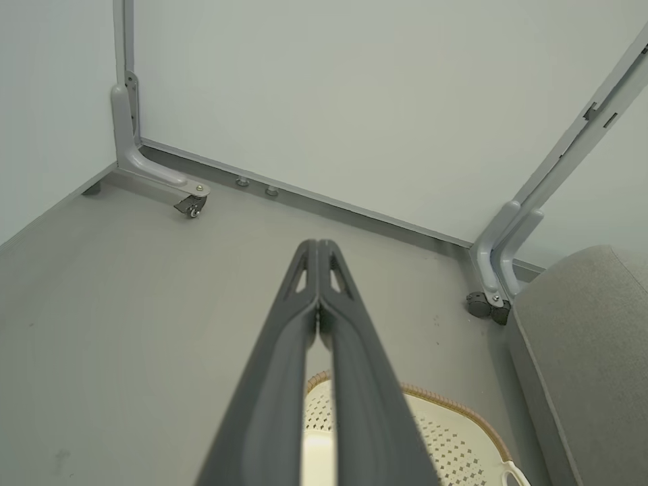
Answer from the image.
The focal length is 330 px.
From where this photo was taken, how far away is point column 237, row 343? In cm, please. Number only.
59.5
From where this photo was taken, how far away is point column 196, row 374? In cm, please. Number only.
53.5
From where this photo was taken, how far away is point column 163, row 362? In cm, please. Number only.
53.1
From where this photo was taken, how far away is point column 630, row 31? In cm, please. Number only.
59.3
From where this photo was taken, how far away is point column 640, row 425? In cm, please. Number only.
42.7
